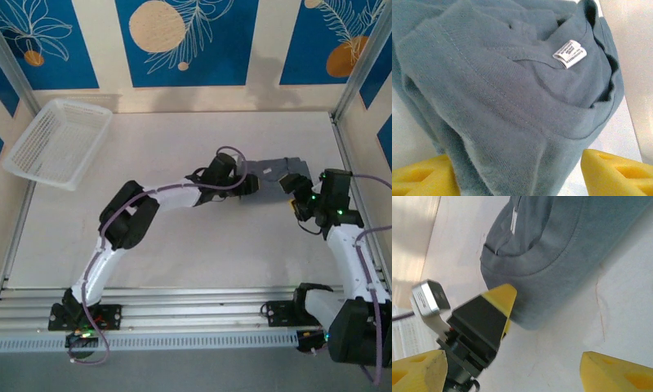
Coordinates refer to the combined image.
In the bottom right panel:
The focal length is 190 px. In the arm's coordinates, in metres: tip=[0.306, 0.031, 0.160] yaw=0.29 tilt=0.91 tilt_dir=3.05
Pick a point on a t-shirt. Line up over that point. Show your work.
T-shirt: pixel (565, 248)
Going straight down, the gripper lands at: (627, 309)
Gap right in the image ≈ -0.046 m
Gap up in the image ≈ 0.060 m
Image right, in the arm's axes = (cos(yaw), sin(yaw)) = (cos(0.29), sin(0.29)) = (0.958, 0.286)
Image up, in the arm's axes = (-sin(yaw), cos(yaw)) = (-0.286, 0.958)
Move = gap right × image right + gap up × image up = -0.046 × (0.958, 0.286) + 0.060 × (-0.286, 0.958) = (-0.061, 0.044) m
Target = tip + move = (0.306, 0.031) + (-0.061, 0.044) = (0.245, 0.075) m
Distance to move = √((-0.061)² + 0.044²) = 0.075 m
Lined up to begin with (within 0.02 m)? 0.075 ≥ 0.02, so no
